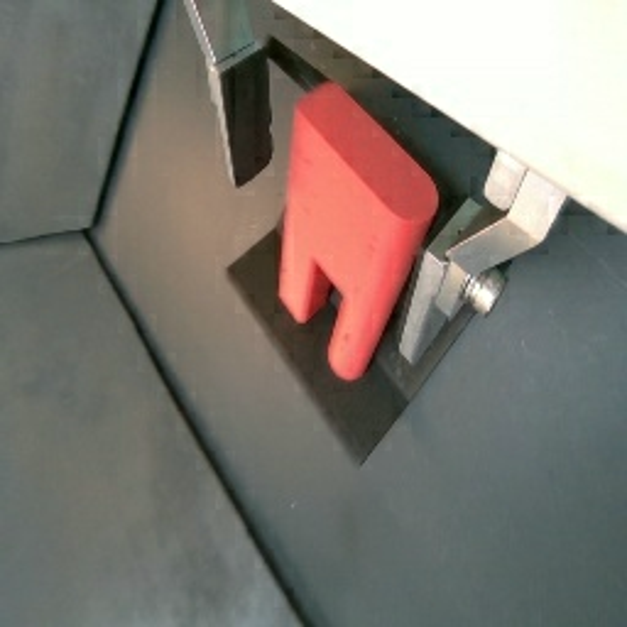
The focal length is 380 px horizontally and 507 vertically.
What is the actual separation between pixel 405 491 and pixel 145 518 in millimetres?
196

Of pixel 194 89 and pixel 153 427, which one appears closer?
pixel 194 89

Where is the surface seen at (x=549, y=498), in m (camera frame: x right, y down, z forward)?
(0.122, 0.070, 0.190)

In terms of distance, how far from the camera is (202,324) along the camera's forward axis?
0.307m

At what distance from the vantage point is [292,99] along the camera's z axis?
0.245 m

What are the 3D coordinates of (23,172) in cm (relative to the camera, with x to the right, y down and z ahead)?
(-25.5, -9.5, 34.1)

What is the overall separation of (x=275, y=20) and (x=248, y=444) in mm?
224

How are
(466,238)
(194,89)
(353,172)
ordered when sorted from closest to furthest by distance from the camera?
(466,238), (353,172), (194,89)

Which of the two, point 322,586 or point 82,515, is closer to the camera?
point 322,586

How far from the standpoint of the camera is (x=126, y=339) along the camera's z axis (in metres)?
0.340

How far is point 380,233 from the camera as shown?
0.141 metres

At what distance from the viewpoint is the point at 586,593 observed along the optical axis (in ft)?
0.607

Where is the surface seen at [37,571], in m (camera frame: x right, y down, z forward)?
(-0.197, 0.142, 0.278)

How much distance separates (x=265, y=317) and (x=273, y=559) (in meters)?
0.152

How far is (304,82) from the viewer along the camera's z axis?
0.562 ft

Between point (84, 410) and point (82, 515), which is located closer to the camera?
point (82, 515)

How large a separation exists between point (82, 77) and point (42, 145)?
0.062 meters

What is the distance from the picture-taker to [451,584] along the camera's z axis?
219 millimetres

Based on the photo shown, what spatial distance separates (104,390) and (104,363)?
0.062 feet

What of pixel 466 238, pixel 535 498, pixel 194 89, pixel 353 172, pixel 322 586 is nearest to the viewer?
pixel 466 238

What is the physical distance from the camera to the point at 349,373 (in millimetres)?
211

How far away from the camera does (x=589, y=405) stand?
178 mm

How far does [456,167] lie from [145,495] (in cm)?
27.9
